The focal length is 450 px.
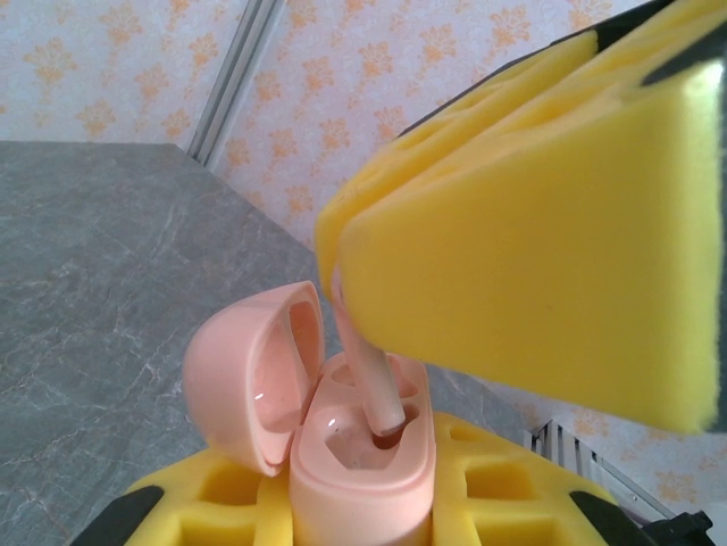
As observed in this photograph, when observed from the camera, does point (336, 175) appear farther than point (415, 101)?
Yes

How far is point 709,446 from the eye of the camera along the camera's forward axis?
1.972 ft

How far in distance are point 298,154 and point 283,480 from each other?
0.716 metres

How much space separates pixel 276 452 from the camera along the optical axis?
0.062 meters

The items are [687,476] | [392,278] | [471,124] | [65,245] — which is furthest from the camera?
[687,476]

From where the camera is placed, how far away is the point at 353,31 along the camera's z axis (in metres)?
0.656

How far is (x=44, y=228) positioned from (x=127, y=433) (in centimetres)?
24.2

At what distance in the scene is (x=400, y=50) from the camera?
25.08 inches

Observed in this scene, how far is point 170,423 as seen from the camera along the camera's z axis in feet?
1.112

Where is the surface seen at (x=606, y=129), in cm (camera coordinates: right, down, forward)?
(2.1, -1.2, 3.8)

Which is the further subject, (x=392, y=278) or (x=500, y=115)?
(x=500, y=115)

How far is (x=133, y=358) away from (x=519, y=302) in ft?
1.266

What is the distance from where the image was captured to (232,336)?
0.063 metres

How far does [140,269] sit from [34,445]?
0.213 m

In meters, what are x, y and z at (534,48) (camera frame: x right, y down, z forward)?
(0.229, -0.292, 0.574)

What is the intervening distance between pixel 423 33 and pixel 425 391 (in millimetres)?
653

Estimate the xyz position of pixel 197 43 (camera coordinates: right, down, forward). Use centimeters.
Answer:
(-23.6, -33.8, 65.1)

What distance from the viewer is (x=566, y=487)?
2.44 inches

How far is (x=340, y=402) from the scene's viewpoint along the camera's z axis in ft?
0.240

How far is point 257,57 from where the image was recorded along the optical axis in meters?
0.715

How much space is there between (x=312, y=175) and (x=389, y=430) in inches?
27.41

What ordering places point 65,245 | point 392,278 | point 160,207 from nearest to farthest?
point 392,278 < point 65,245 < point 160,207

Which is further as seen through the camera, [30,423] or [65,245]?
[65,245]
